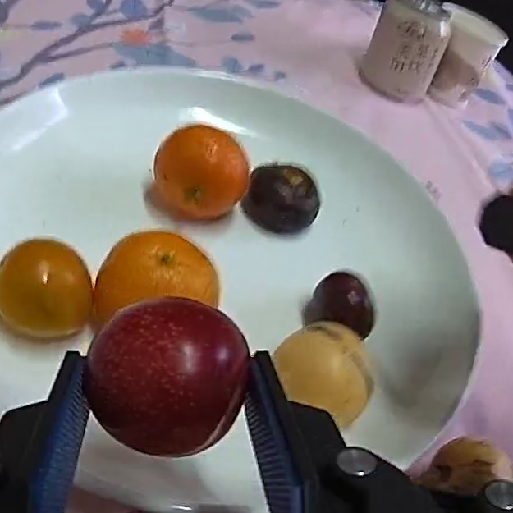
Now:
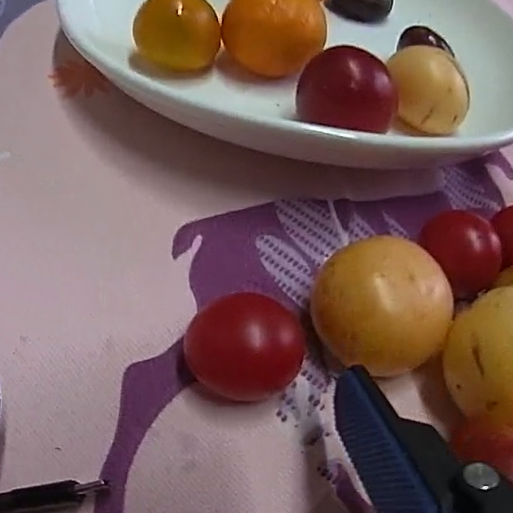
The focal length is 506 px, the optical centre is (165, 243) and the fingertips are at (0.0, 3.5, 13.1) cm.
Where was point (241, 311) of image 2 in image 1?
out of view
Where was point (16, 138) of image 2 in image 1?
out of view
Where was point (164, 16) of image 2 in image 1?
[25, 284]
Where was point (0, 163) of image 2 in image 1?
out of view
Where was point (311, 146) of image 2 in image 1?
[165, 493]
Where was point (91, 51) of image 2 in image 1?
out of view
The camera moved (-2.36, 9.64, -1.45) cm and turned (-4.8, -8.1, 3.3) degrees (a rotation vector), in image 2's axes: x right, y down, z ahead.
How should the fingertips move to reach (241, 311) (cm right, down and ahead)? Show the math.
Same point in image 1: out of view, so can't triangulate
Depth ≈ 12.9 cm
Right of the camera = (x − centre x) × depth / focal length = (241 − 165) × 12.9 / 506 = 1.9 cm
Down from the camera = (y − centre y) × depth / focal length = (311 − 243) × 12.9 / 506 = 1.7 cm
From the fingertips = (right, down, depth) − fingertips = (1.9, 1.7, 12.9) − (0.0, 3.5, 13.1) = (1.9, -1.8, -0.2) cm
Is that point where the fingertips would close? maybe
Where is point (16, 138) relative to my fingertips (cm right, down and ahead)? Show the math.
Same point in image 1: out of view, so can't triangulate
Depth ≈ 20.3 cm
Right of the camera ≈ -6.3 cm
Down from the camera ≈ -4.4 cm
From the fingertips = (right, down, depth) − fingertips = (-6.3, -4.4, 20.3) − (0.0, 3.5, 13.1) = (-6.3, -7.9, 7.2) cm
Is that point where the fingertips would close? no
